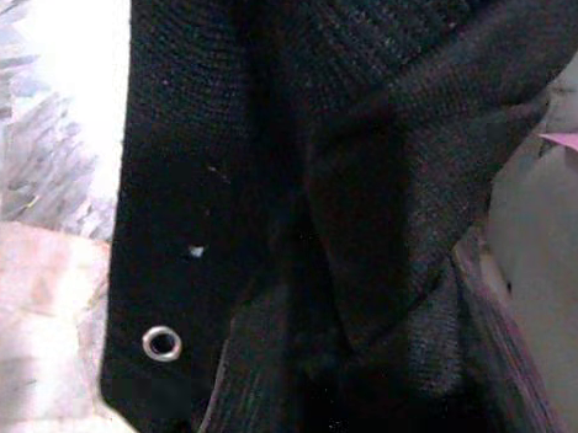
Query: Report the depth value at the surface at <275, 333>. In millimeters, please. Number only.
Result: 63
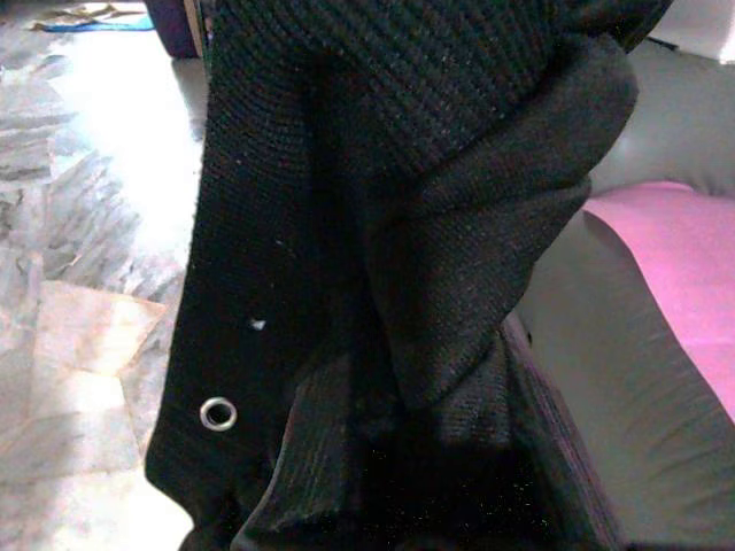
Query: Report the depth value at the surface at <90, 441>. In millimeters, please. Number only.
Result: 859
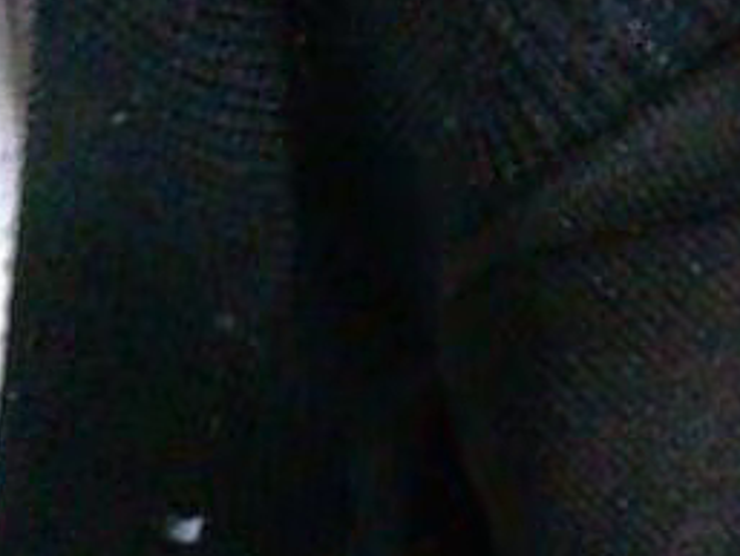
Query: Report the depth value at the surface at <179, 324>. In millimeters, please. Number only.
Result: 83
